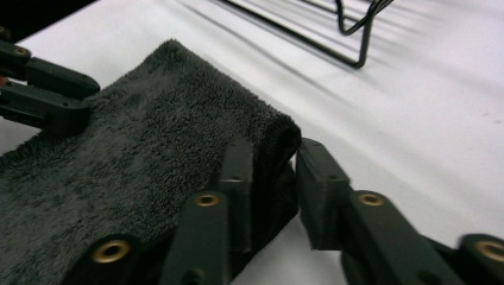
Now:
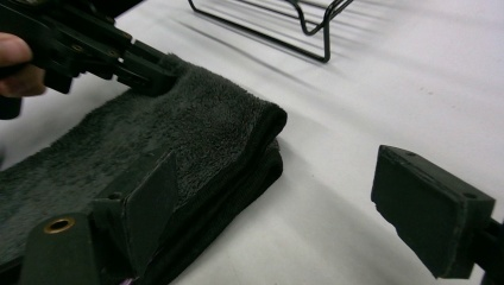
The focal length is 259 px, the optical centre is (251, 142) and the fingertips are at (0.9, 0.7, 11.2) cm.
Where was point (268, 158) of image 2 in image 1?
[278, 200]
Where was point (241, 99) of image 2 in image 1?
[248, 109]
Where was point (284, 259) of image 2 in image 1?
out of view
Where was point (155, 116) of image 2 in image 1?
[144, 126]
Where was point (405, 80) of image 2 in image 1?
[462, 100]
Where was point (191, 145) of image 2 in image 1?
[187, 170]
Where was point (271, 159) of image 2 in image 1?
[282, 202]
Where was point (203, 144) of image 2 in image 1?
[202, 170]
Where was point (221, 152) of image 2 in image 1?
[223, 183]
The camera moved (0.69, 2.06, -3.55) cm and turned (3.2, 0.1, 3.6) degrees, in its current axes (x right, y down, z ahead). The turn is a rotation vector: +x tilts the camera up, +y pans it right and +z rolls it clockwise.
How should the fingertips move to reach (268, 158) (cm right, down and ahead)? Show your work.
Match in image 1: (278, 200)
Lens distortion: small
Corrected for the turn = (278, 200) rotated by (-3.2, -0.1, -3.6) degrees = (282, 214)
Disparity in y = 214 - 158 = 56 px
Pixels from centre = 214 - 142 = 72 px
Depth = (focal length × move down - pixels from centre × move ahead) / disparity = (259 × 2.06 - 72 × (-3.55)) / 56 = (533.54 - (-255.6)) / 56 = 789.14 / 56 = 14.1 cm
Right of the camera = (x - centre x) × depth / focal length = (268 - 251) × 14.1 / 259 = 0.9 cm
Down from the camera = (y - centre y) × depth / focal length = (158 - 142) × 14.1 / 259 = 0.9 cm
From the fingertips = (right, down, depth) - fingertips = (0.9, 0.9, 14.1) - (0.9, 0.7, 11.2) = (0.0, 0.2, 2.9) cm
Would the fingertips close on that exact spot? no
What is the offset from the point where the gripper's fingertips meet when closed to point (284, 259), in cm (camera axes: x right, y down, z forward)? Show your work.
Match in image 1: out of view, so can't triangulate
Estimated depth ≈ 12.8 cm
Right of the camera = (x - centre x) × depth / focal length = (284 - 251) × 12.8 / 259 = 1.6 cm
Down from the camera = (y - centre y) × depth / focal length = (259 - 142) × 12.8 / 259 = 5.8 cm
From the fingertips = (right, down, depth) - fingertips = (1.6, 5.8, 12.8) - (0.9, 0.7, 11.2) = (0.7, 5.1, 1.6) cm
Would the fingertips close on that exact spot? no
